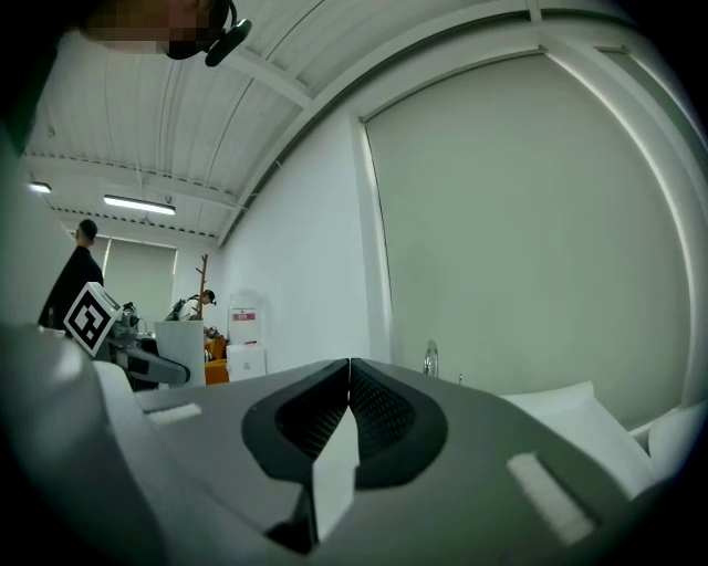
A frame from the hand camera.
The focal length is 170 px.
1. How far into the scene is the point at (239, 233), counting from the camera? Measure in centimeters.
251.0 centimeters.
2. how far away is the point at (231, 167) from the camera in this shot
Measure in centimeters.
172.7 centimeters.
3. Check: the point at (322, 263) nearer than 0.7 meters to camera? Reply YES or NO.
NO.
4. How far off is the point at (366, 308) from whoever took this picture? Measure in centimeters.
77.5 centimeters.
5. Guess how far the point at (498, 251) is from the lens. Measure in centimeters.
53.8 centimeters.
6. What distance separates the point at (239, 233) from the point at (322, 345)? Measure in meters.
2.645 meters.
